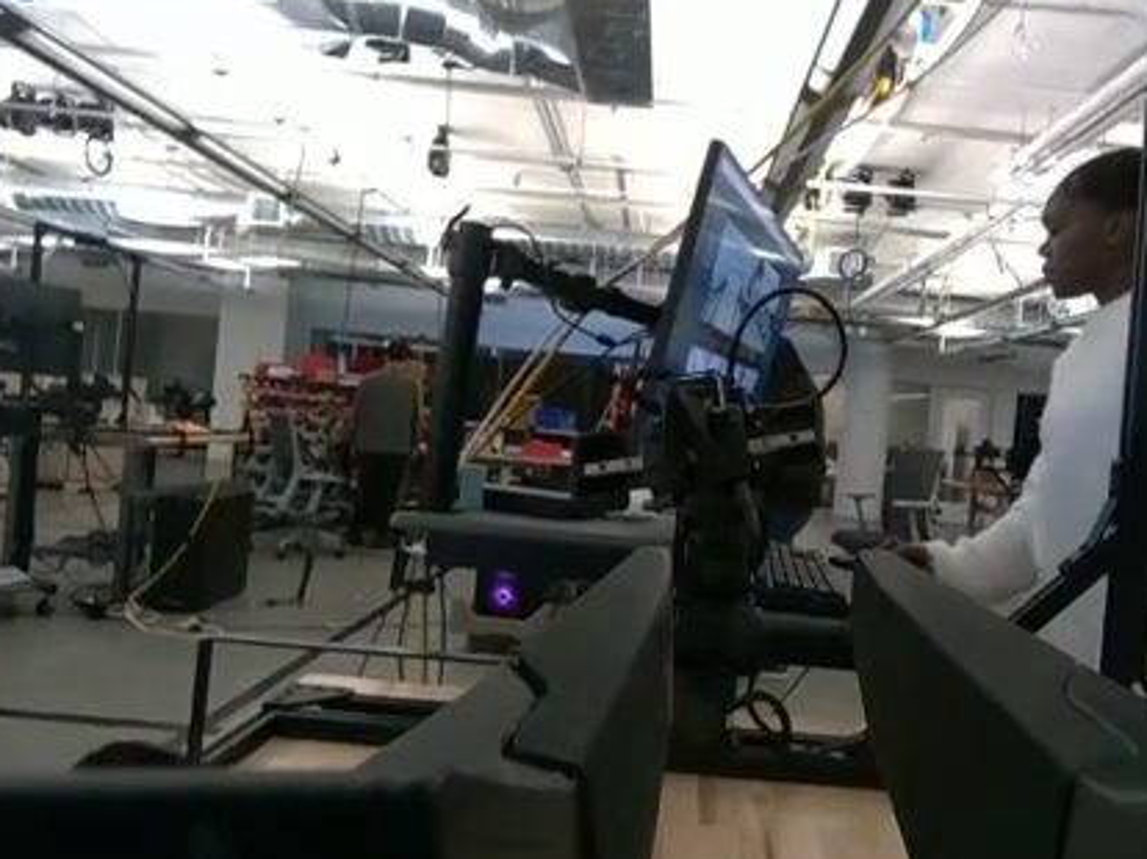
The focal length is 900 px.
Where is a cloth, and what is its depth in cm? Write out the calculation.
Position in the image: (389, 394)
Edge pixels: (386, 369), (386, 453)
Apparent size = 453 - 369 = 84 px
True size ≈ 44.1 cm
Distance from the camera = focal length × true size / apparent size = 900 × 44.1 / 84 = 472.5 cm
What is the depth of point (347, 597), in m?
3.971
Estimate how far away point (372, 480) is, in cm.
471.7
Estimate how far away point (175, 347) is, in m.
4.854
